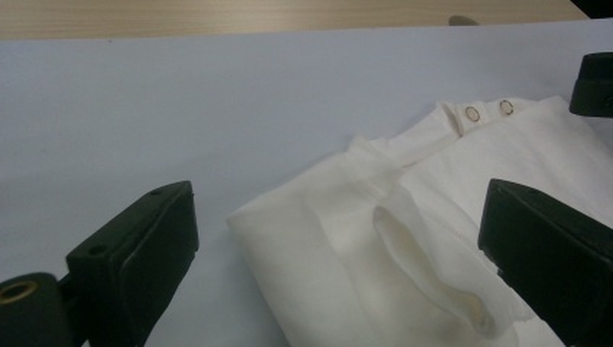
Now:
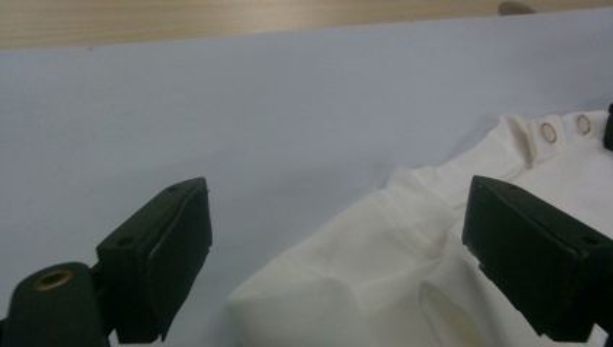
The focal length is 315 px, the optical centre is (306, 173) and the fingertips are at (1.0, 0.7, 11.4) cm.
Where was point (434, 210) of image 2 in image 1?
[384, 165]
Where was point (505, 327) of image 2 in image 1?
[436, 238]
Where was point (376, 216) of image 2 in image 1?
[339, 170]
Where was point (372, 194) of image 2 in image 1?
[336, 155]
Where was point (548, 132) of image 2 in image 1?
[472, 113]
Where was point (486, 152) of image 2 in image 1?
[427, 127]
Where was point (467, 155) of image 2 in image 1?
[413, 130]
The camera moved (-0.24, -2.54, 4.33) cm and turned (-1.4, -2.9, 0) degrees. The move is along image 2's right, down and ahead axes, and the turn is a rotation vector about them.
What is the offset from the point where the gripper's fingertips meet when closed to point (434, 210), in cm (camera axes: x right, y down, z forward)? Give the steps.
Same point in image 1: (384, 165)
Lens distortion: small
Without the rotation = (384, 165) rotated by (1.4, 2.9, 0) degrees = (401, 157)
Disparity in y = 157 − 210 = -53 px
Pixels from centre = 157 − 173 = -16 px
Depth = (focal length × move down − pixels from centre × move ahead) / disparity = (315 × (-2.54) − (-16) × 4.33) / (-53) = (-800.1 − (-69.28)) / (-53) = -730.82 / (-53) = 13.8 cm
Right of the camera = (x − centre x) × depth / focal length = (434 − 306) × 13.8 / 315 = 5.6 cm
Down from the camera = (y − centre y) × depth / focal length = (210 − 173) × 13.8 / 315 = 1.6 cm
From the fingertips = (right, down, depth) − fingertips = (5.6, 1.6, 13.8) − (1.0, 0.7, 11.4) = (4.6, 0.9, 2.4) cm
Between the fingers? no
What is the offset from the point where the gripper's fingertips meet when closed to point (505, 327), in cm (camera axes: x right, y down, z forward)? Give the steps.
Same point in image 1: (436, 238)
Lens distortion: small
Without the rotation = (436, 238) rotated by (1.4, 2.9, 0) degrees = (454, 231)
Disparity in y = 231 − 327 = -96 px
Pixels from centre = 231 − 173 = 58 px
Depth = (focal length × move down − pixels from centre × move ahead) / disparity = (315 × (-2.54) − 58 × 4.33) / (-96) = (-800.1 − 251.14) / (-96) = -1051.24 / (-96) = 11.0 cm
Right of the camera = (x − centre x) × depth / focal length = (505 − 306) × 11.0 / 315 = 6.9 cm
Down from the camera = (y − centre y) × depth / focal length = (327 − 173) × 11.0 / 315 = 5.4 cm
From the fingertips = (right, down, depth) − fingertips = (6.9, 5.4, 11.0) − (1.0, 0.7, 11.4) = (5.9, 4.7, -0.4) cm
Between the fingers? no
